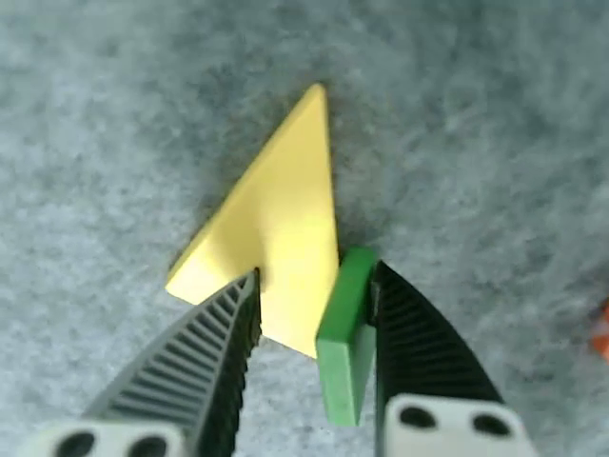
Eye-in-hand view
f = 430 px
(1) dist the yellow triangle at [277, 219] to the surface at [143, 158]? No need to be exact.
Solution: Straight line: 3 centimetres.
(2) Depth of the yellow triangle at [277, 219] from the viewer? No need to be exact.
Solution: 11 centimetres from the camera.
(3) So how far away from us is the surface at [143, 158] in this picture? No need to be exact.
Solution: The depth is 10 centimetres.
